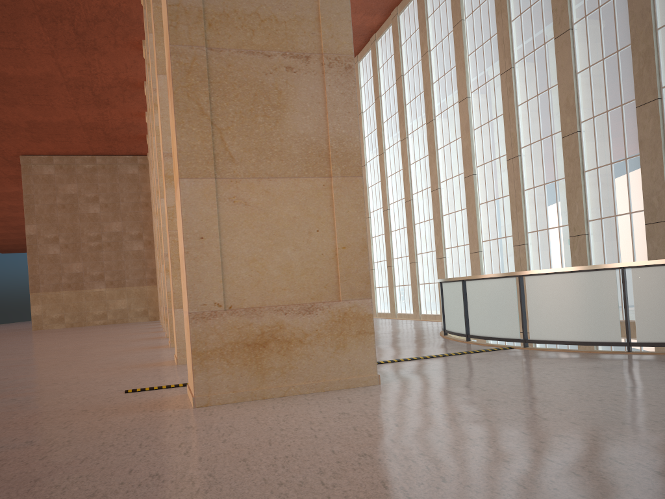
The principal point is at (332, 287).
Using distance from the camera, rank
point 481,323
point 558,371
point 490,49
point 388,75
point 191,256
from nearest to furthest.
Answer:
point 191,256, point 558,371, point 481,323, point 490,49, point 388,75

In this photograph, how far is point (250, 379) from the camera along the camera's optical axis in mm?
9061

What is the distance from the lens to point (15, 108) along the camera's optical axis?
43.7 meters

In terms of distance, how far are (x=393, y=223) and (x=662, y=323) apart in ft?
81.0

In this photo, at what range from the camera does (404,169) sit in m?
32.6

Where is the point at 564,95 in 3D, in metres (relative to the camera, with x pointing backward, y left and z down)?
(-20.02, -8.07, -6.66)

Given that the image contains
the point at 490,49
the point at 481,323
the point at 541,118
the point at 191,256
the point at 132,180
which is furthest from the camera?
the point at 132,180

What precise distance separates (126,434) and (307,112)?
18.7 feet

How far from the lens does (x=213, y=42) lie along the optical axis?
29.8ft

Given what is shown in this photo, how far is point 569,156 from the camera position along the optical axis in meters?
20.0

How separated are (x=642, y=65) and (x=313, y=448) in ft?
53.9

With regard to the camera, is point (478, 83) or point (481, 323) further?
point (478, 83)

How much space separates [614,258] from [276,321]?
1375cm

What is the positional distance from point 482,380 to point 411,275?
23.6 m

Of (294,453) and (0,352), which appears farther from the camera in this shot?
(0,352)

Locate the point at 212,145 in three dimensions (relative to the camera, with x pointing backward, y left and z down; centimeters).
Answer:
(-899, 188, -222)

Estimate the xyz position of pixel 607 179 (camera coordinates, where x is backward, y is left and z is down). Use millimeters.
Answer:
(-18595, -8899, -3478)

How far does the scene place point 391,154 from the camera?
113 feet

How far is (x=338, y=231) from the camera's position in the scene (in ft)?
31.4

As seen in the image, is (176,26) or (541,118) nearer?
(176,26)

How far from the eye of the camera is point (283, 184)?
934 cm

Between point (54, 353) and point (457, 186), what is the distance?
19.2m

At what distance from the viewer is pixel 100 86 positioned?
40598 mm
